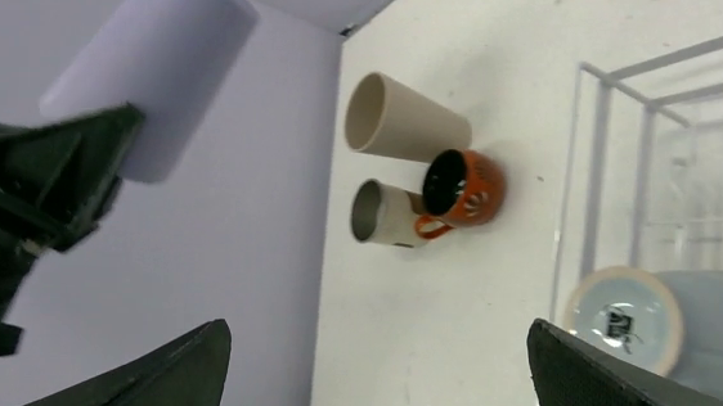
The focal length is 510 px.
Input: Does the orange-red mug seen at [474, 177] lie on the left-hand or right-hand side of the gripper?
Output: right
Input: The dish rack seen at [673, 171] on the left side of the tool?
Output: no
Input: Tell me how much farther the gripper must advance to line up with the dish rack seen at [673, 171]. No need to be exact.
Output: 22 cm
